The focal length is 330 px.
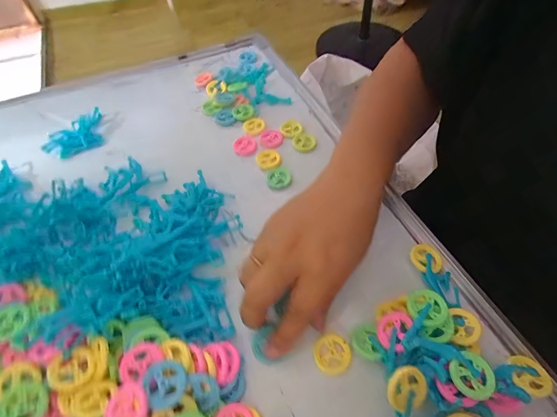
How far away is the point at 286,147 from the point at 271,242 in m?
0.188

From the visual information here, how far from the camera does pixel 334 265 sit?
0.804ft

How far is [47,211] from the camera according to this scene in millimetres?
329

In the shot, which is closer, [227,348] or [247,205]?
[227,348]

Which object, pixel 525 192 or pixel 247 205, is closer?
pixel 247 205

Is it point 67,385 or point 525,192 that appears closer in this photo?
point 67,385

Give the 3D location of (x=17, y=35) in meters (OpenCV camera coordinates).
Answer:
(-1.420, -0.944, 1.811)

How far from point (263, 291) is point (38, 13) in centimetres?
221.2

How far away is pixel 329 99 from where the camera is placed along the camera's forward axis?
75.7 centimetres

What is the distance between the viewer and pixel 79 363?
247mm

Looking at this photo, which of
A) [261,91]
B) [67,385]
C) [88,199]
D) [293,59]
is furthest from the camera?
[293,59]

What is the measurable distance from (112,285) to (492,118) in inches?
18.95

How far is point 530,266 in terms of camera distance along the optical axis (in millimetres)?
445

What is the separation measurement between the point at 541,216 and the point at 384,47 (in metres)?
1.613

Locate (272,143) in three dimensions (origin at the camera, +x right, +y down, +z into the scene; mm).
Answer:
(-8, -82, 416)

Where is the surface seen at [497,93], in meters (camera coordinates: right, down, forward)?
(0.276, -0.146, 0.408)

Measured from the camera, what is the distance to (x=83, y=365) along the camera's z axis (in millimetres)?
252

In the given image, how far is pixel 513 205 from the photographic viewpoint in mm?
451

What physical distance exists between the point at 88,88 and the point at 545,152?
655mm

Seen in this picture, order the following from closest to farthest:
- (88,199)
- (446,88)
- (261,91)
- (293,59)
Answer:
(88,199) → (446,88) → (261,91) → (293,59)

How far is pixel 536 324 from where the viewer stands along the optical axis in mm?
427

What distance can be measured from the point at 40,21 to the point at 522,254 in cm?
232.2

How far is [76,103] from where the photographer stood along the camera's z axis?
0.501 meters
